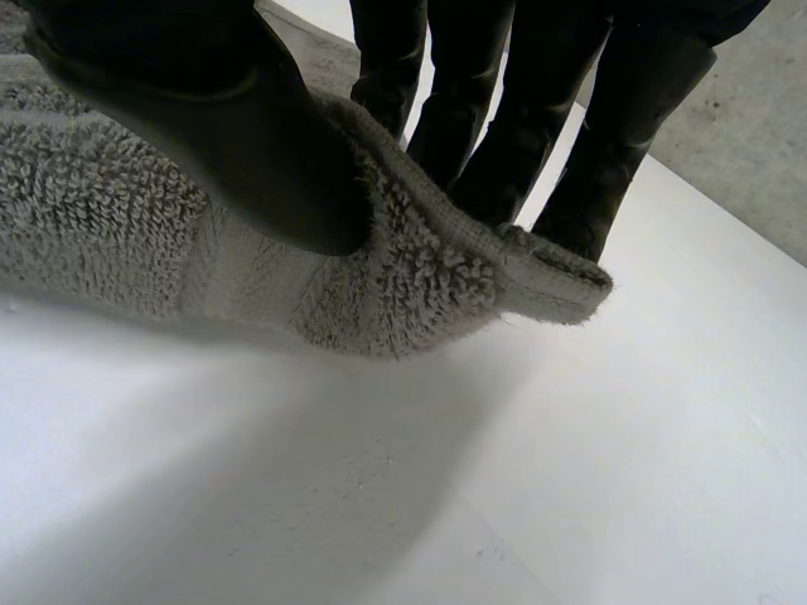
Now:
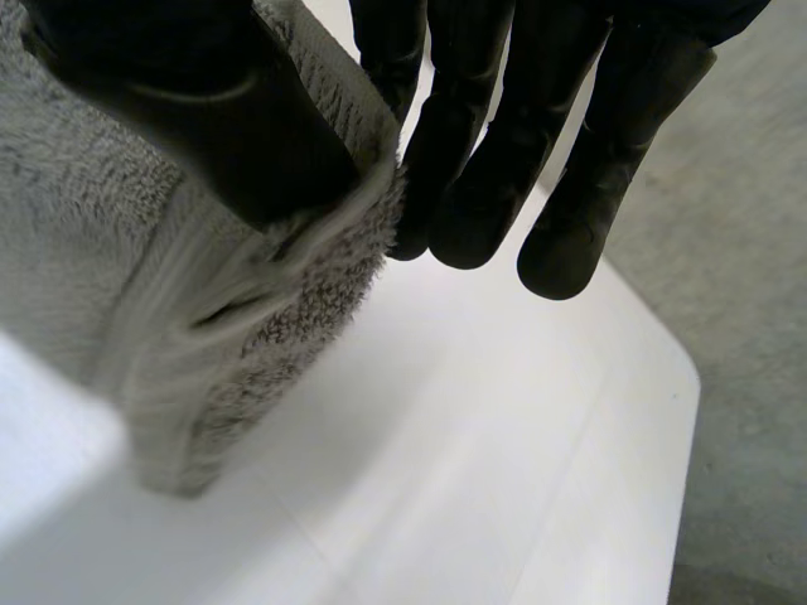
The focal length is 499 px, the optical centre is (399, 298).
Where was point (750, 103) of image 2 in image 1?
out of view
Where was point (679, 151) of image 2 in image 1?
out of view
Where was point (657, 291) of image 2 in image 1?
out of view
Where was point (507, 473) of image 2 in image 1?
out of view
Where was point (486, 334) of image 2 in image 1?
[804, 412]
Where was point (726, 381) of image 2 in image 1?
out of view
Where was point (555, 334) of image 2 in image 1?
out of view
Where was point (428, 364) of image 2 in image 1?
[766, 462]
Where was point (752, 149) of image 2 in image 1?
out of view
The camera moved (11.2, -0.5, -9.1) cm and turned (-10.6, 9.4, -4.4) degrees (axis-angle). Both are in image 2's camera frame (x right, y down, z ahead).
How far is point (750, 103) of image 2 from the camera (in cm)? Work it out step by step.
Same point in image 1: out of view, so can't triangulate
Estimated depth ≈ 51.3 cm
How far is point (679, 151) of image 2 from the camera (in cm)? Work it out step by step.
Same point in image 1: out of view, so can't triangulate
Estimated depth ≈ 56.5 cm
